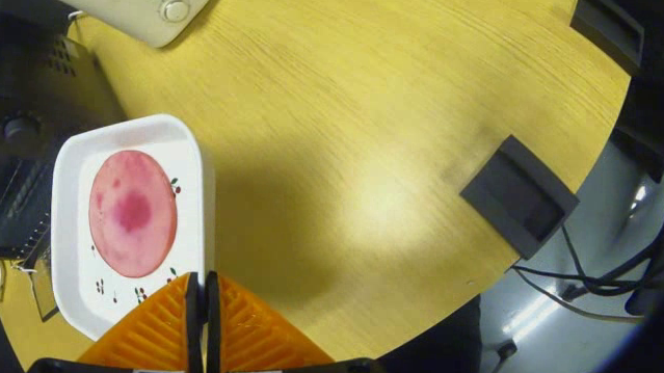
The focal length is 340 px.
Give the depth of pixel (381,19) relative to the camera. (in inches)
10.7 in
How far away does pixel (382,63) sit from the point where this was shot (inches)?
10.5 in
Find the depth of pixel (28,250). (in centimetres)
33.4 cm
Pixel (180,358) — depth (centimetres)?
8.0 cm
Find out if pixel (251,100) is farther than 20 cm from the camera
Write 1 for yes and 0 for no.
1
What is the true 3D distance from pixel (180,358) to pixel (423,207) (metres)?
0.198 m
